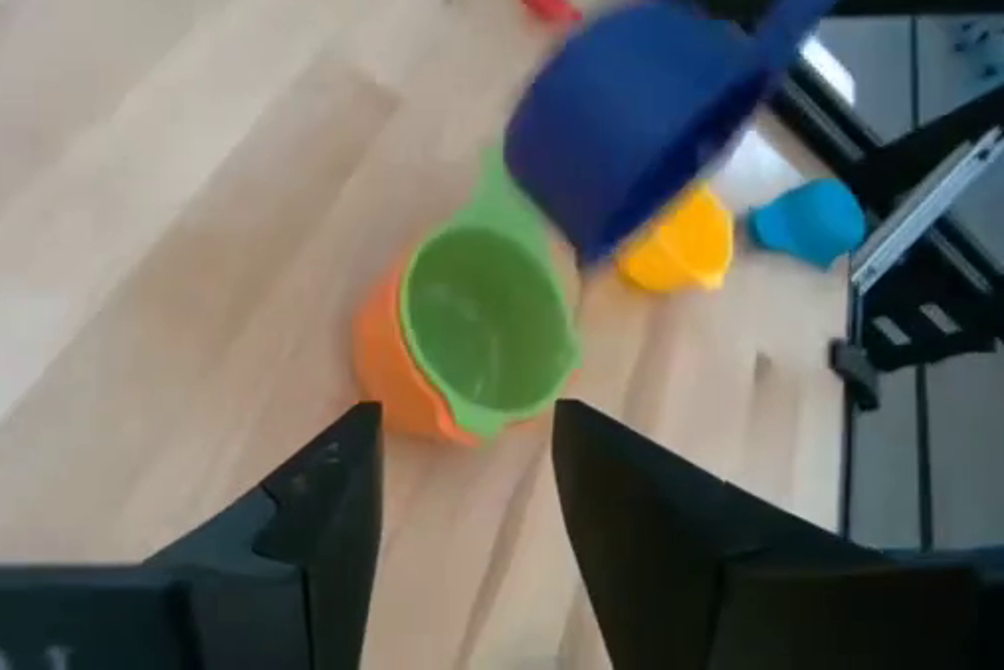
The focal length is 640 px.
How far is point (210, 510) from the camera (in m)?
0.230
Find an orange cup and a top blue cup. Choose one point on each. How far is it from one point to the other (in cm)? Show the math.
Orange cup: pixel (397, 385), depth ~ 24.5 cm
Top blue cup: pixel (652, 86), depth ~ 16.2 cm
Difference in the image plane ~ 10.8 cm
Depth difference = 24.5 - 16.2 = 8.3 cm
Straight-line distance = sqrt(difference in the image plane**2 + depth difference**2) = sqrt(10.8**2 + 8.3**2) = 13.6 cm
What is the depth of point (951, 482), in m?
2.133
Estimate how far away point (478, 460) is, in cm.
29.1
